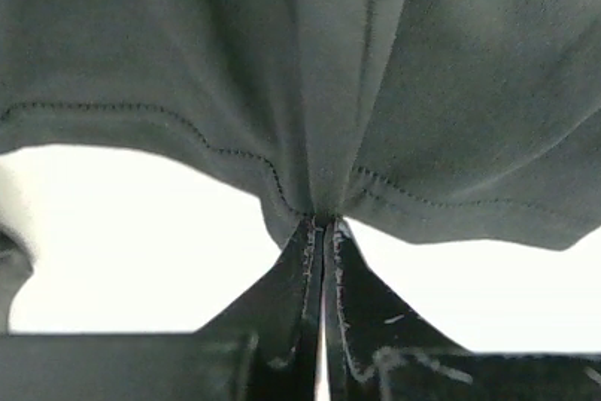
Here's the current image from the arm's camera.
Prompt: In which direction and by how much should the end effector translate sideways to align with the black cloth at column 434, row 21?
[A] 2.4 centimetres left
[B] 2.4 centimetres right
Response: B

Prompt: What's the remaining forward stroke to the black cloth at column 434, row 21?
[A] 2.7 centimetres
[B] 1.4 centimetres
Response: A

